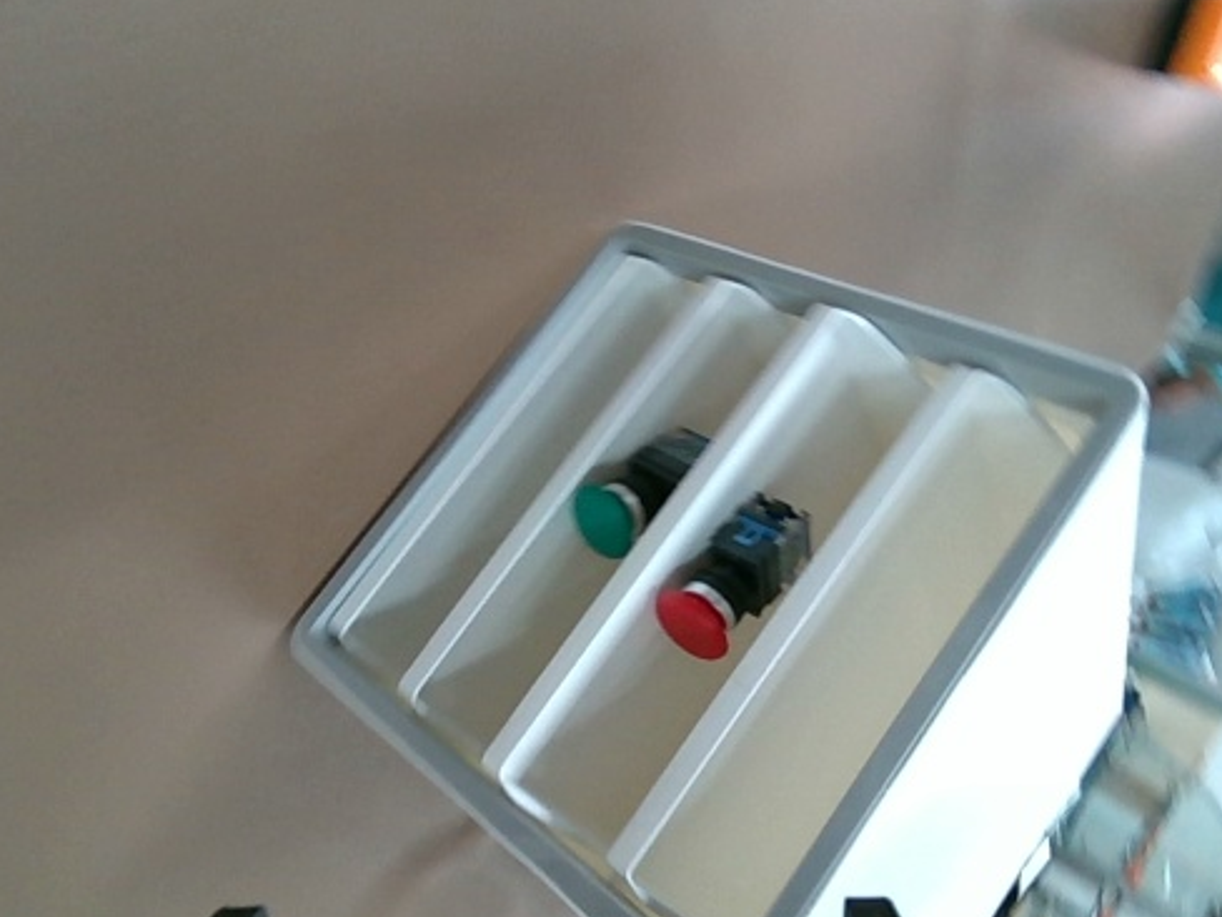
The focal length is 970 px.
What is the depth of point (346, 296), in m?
0.429
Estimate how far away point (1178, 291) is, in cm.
132.0
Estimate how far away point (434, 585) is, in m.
0.498
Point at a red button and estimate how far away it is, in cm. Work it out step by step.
Position in the image: (722, 577)
Opposite edges: (674, 639), (798, 511)
Span in the image = √((798 − 674)² + (639 − 511)²) = 178 px
Real span ≈ 8.3 cm
Distance = focal length × real span ÷ span in the image = 970 × 8.3 ÷ 178 = 45.2 cm
